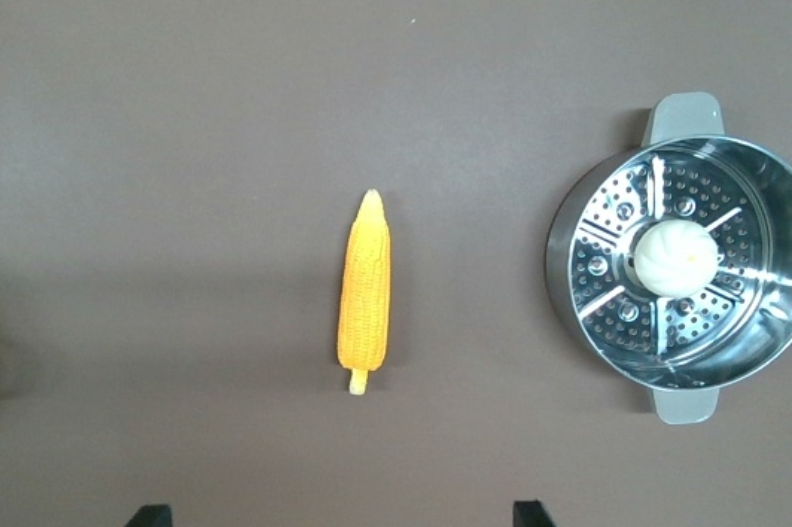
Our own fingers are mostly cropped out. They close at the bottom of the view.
Q1. In the gripper's frame of reference, is the corn up or down from the jaws' axis, and how much?
A1. 1.4 centimeters up

Q2. By how much should the gripper move forward to bring its tips level with the corn?
A2. 40.7 centimeters

